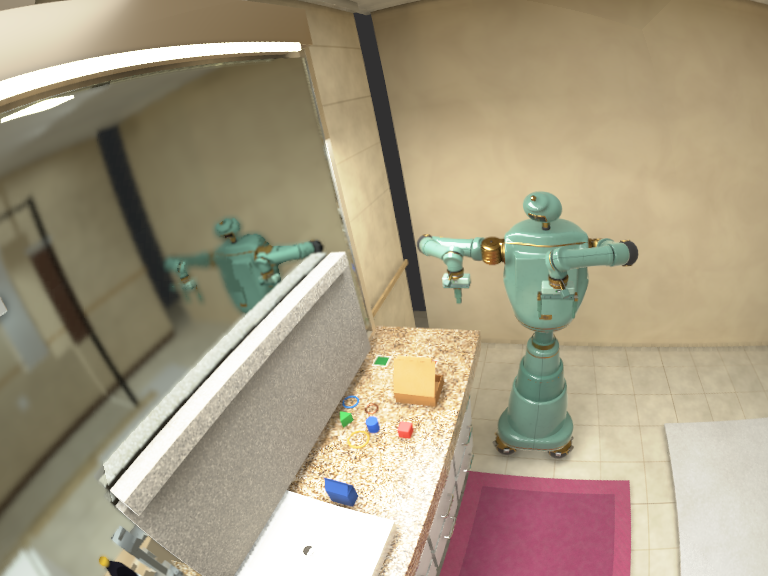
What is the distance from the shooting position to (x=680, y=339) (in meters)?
2.478

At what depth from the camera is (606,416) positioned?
220.5 centimetres

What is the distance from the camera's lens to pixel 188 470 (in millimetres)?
810

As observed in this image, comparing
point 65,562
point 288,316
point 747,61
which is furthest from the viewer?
point 747,61

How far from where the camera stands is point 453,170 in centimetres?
252.9

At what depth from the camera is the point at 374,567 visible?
2.992 feet

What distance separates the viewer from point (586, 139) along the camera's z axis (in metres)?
2.084

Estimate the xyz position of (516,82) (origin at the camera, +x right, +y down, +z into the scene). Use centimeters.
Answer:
(83.3, -129.2, 206.4)

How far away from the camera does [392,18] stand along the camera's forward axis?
208.6 centimetres

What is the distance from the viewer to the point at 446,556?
5.418 ft

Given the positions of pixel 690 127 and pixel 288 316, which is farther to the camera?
pixel 690 127

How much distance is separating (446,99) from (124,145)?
209.0 cm

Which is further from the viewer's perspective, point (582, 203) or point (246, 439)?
point (582, 203)

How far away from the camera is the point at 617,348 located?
2.725 meters

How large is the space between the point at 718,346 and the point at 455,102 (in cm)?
293.8

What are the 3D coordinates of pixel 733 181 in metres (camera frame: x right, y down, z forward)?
(2.384, -0.727, 1.758)

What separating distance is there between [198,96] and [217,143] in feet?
0.496

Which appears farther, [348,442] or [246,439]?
[348,442]

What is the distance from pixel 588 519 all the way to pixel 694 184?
86.87 inches

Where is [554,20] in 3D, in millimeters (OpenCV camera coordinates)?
(1035, -1624, 1760)

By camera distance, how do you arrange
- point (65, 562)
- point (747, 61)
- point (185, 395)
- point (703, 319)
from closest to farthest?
1. point (65, 562)
2. point (185, 395)
3. point (747, 61)
4. point (703, 319)

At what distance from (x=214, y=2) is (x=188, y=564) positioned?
1.566 m

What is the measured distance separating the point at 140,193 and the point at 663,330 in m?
3.381
